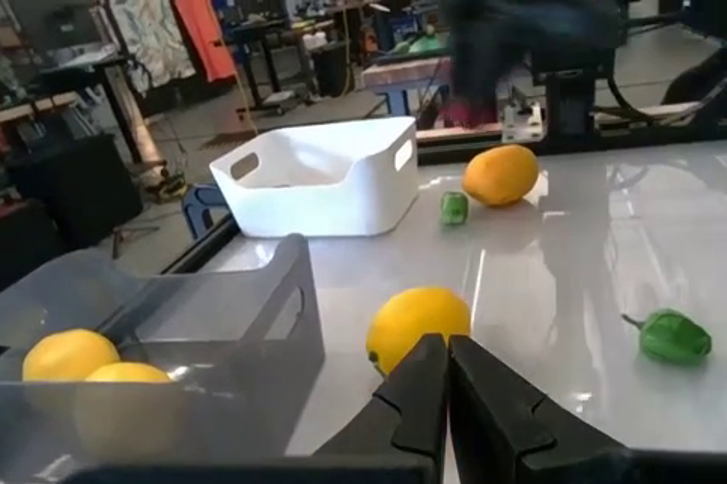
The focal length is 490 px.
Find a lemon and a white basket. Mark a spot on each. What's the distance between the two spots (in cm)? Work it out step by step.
Lemon: at (426, 310), depth ~ 27.6 cm
White basket: at (357, 181), depth ~ 44.0 cm
Offset in the image plane ~ 11.8 cm
Depth offset = 44.0 - 27.6 = 16.4 cm
Distance = sqrt(offset in the image plane**2 + depth offset**2) = sqrt(11.8**2 + 16.4**2) = 20.2 cm
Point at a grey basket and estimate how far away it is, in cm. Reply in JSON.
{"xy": [223, 328], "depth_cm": 35.3}
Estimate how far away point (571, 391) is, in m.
0.266
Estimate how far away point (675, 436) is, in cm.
23.0
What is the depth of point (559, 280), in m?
0.358
